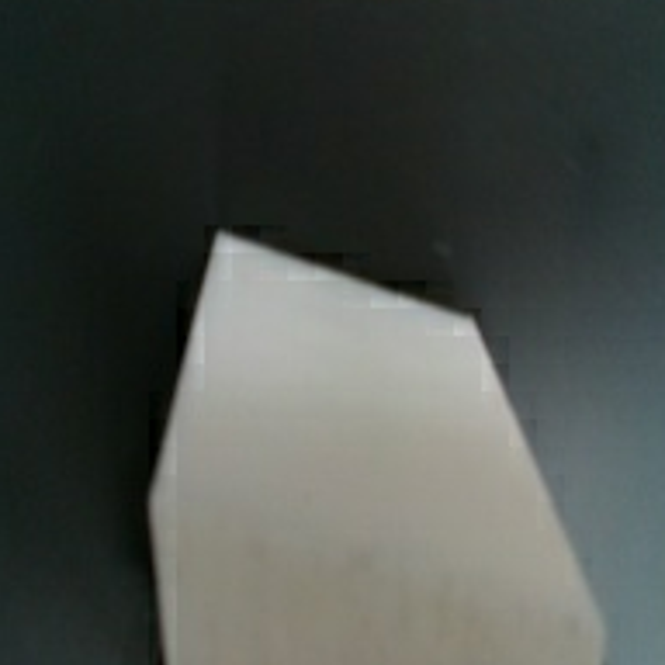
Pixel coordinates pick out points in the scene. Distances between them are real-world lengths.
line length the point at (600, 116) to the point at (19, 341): 79 mm
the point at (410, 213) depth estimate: 74 mm
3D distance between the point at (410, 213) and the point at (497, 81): 14 mm
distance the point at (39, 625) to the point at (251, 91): 55 mm
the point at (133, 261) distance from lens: 71 mm
